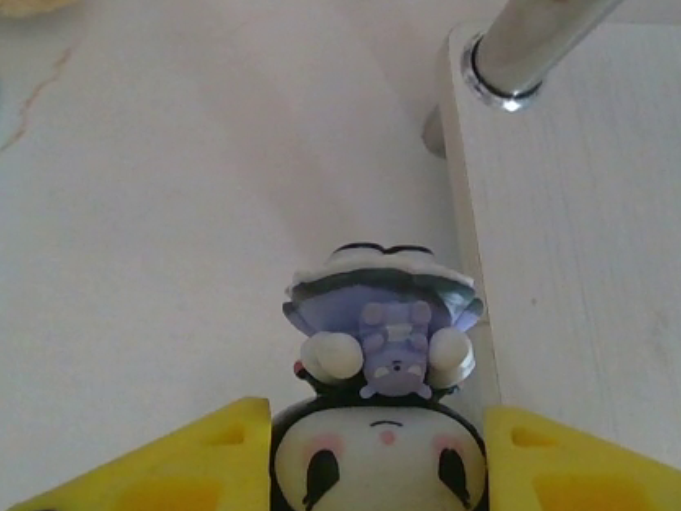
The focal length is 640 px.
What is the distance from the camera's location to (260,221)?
0.263 metres

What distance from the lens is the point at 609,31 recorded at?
0.230 metres

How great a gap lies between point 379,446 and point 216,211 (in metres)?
0.190

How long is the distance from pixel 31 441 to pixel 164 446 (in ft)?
0.597

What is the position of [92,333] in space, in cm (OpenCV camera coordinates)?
(-9.2, 2.9, 24.5)

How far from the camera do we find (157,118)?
0.264m

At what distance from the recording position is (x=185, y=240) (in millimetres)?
257

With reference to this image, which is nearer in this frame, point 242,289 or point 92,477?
point 92,477

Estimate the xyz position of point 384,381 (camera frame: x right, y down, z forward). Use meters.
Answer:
(0.006, 0.017, 0.090)

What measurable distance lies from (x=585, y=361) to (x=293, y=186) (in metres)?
0.132

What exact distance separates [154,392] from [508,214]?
0.472ft

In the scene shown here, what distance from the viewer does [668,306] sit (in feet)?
0.698

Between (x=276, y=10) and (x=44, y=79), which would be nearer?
(x=44, y=79)

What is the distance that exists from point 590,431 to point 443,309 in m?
0.131

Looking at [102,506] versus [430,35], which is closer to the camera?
[102,506]

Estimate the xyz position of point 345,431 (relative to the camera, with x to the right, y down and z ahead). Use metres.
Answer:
(0.001, 0.023, 0.086)

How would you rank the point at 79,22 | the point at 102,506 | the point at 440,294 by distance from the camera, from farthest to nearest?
the point at 79,22
the point at 440,294
the point at 102,506

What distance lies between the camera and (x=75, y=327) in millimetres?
245

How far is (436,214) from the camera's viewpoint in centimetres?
27.6

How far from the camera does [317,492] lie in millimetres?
81

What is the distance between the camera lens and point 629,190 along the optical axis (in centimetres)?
21.9

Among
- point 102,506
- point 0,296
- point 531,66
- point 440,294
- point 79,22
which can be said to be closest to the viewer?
point 102,506
